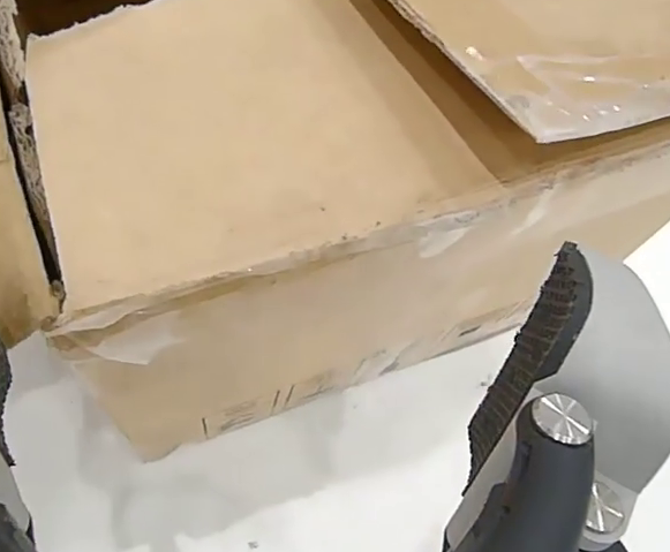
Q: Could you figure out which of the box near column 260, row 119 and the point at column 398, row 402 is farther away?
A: the point at column 398, row 402
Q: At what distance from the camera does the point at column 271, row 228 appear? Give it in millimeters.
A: roughly 139 mm
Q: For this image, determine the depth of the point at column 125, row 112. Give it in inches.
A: roughly 6.0 in
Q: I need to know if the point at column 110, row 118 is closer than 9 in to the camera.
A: yep
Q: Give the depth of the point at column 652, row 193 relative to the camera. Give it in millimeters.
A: roughly 194 mm
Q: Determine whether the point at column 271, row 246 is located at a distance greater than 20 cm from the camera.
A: nope
